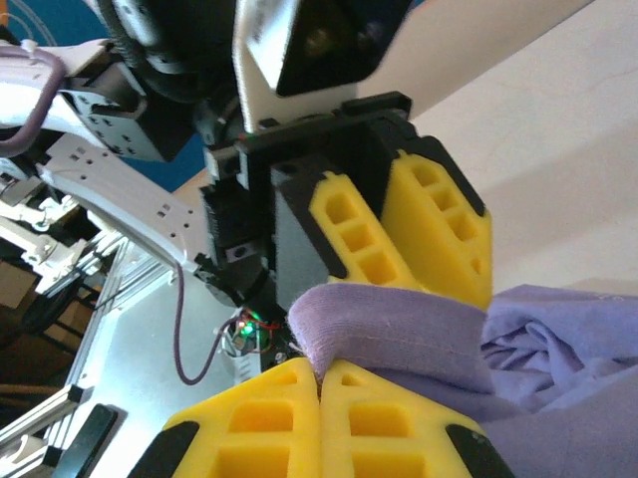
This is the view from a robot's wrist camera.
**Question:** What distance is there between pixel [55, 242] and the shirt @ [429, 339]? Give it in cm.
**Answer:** 142.7 centimetres

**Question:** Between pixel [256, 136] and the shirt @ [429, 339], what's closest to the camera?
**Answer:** the shirt @ [429, 339]

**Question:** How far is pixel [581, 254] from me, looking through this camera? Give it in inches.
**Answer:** 14.0 inches

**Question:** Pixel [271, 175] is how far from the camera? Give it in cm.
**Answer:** 13.5 centimetres

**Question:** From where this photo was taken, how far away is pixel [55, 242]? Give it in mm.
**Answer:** 1239 millimetres

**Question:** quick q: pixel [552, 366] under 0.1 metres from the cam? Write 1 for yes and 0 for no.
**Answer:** 0

